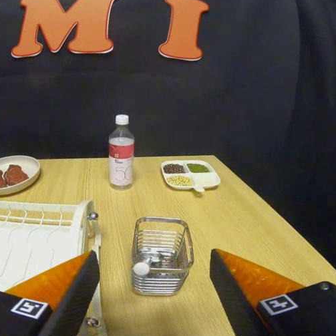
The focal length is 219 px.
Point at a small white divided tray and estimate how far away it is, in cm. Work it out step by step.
Location: (191, 175)
Edges: (163, 176), (218, 176)
Size in the image = 218 - 163 = 55 px
Actual size ≈ 14.9 cm
Depth = focal length * actual size / size in the image = 219 * 14.9 / 55 = 59.3 cm
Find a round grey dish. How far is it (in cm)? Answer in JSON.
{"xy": [7, 175], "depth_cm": 49.2}
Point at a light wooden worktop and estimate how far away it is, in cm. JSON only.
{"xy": [225, 231], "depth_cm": 38.8}
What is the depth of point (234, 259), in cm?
12.0
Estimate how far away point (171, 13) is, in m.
0.54
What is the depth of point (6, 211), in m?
0.37
